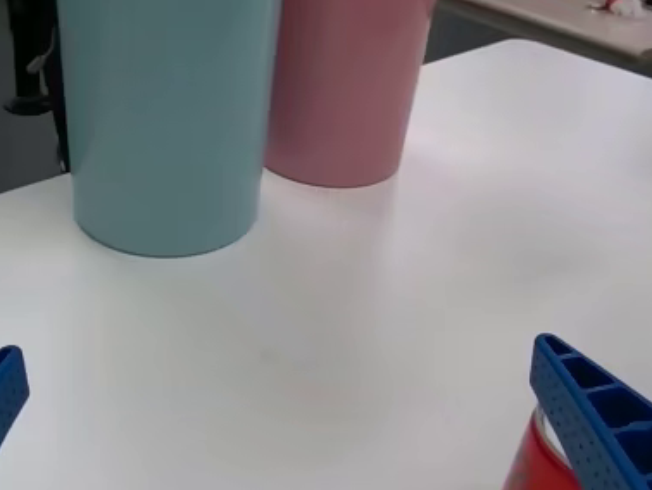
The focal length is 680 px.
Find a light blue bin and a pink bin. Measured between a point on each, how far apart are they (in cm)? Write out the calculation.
Light blue bin: pixel (168, 49), depth ~ 41.8 cm
Pink bin: pixel (356, 6), depth ~ 53.2 cm
Offset in the image plane ~ 13.9 cm
Depth offset = 53.2 - 41.8 = 11.4 cm
Total distance = sqrt(offset in the image plane**2 + depth offset**2) = sqrt(13.9**2 + 11.4**2) = 18.0 cm
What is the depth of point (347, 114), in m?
0.582
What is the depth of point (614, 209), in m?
0.633
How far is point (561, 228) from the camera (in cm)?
59.1
